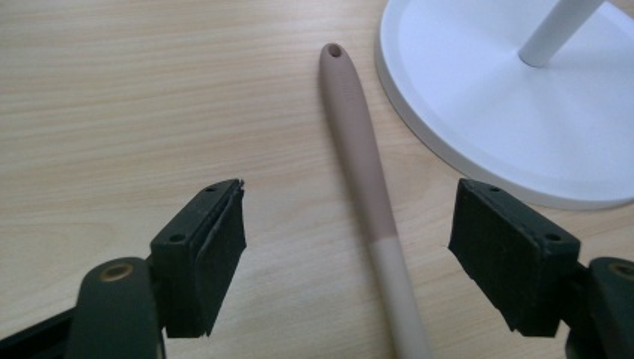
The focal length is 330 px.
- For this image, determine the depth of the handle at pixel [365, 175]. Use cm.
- 17.2 centimeters.
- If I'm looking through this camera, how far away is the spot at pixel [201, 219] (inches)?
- 3.0 inches.
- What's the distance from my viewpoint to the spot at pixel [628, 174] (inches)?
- 7.1 inches.
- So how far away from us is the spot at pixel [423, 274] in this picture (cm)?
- 16.1 centimeters.
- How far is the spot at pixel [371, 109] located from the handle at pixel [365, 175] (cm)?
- 5.3 centimeters.
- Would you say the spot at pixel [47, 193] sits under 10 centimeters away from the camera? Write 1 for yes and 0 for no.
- 0
